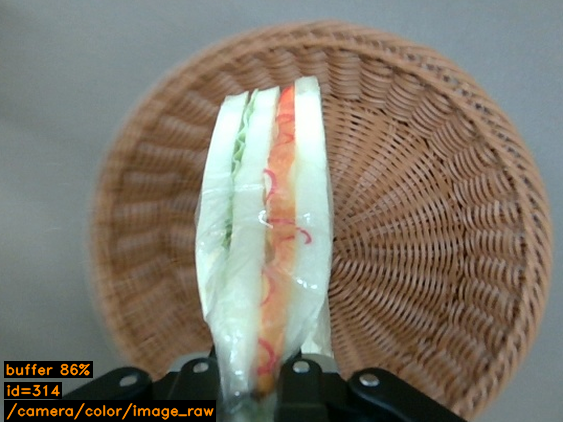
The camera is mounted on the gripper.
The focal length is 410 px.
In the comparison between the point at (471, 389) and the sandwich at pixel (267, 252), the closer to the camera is the sandwich at pixel (267, 252).
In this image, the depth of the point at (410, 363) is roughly 12 in.
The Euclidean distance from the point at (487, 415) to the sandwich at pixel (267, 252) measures 11 in.
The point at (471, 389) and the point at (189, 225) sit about 9 in from each other.
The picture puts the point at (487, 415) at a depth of 13 in.
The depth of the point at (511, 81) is 11 in.
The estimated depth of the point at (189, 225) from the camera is 12 in.
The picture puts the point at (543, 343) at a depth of 12 in.
